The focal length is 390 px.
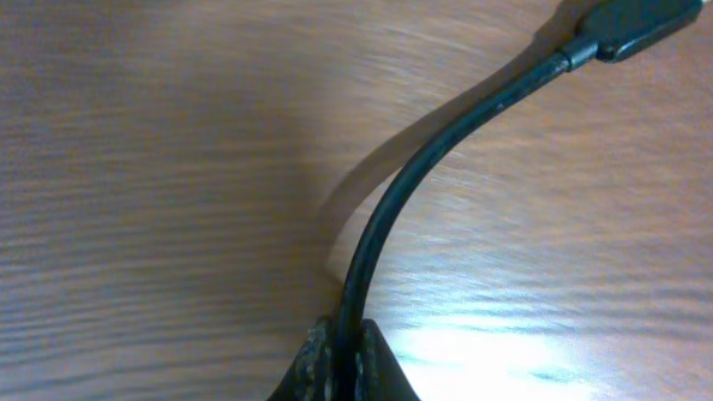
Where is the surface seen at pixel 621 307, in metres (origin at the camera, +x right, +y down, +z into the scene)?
(0.073, 0.030, 0.109)

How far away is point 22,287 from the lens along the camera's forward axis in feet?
0.298

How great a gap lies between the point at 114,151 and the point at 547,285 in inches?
4.57

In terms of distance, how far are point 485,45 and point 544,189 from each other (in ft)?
0.136

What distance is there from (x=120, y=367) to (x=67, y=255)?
30mm

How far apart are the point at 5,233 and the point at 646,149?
0.544 feet

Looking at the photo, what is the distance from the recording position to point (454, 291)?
0.103 metres

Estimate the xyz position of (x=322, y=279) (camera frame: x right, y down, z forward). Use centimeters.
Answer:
(-0.9, 2.0, 9.9)

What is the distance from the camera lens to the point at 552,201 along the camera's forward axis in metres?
0.105

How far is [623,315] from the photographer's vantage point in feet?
0.357

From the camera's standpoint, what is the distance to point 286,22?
9.6 cm

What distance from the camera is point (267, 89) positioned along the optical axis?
96mm

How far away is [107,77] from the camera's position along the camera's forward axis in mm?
92

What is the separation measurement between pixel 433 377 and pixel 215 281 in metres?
0.062

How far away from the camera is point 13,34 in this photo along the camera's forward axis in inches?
3.50

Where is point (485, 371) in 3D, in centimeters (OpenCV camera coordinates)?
(3.4, 4.6, 10.5)

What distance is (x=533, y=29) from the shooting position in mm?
104
